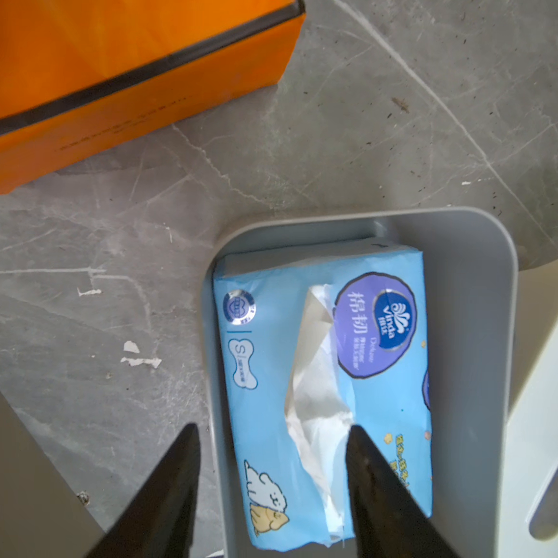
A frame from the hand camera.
[request] Is advancing the gripper 0.04m enough to take its fingertips past the orange box at (42, 71)? (yes/no)
[reply] no
[request] The gripper won't move. Which way, right or left in this image, does the blue tissue pack have to travel to get in line with it?
[reply] left
[request] The orange box at (42, 71) stays put; if you carried the purple badge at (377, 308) there, would you move it right or left across the image?
[reply] left
[request] For reaching the purple badge, does the orange box at (42, 71) go up or down in the picture?
[reply] down
